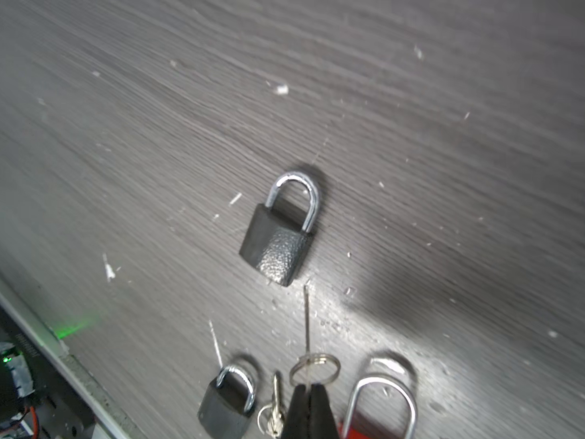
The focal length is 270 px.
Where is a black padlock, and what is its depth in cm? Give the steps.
Pixel: (281, 233)
Edge pixels: (261, 274), (307, 174)
Size in pixels = √((307 - 261)² + (274 - 174)²) = 110 px
Real size ≈ 5.1 cm
Distance = focal length · real size / size in pixels = 270 · 5.1 / 110 = 12.5 cm
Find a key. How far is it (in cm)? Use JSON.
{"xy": [307, 321], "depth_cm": 14.4}
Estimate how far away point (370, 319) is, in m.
0.131
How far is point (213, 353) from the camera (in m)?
0.174
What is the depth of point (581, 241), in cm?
9.7
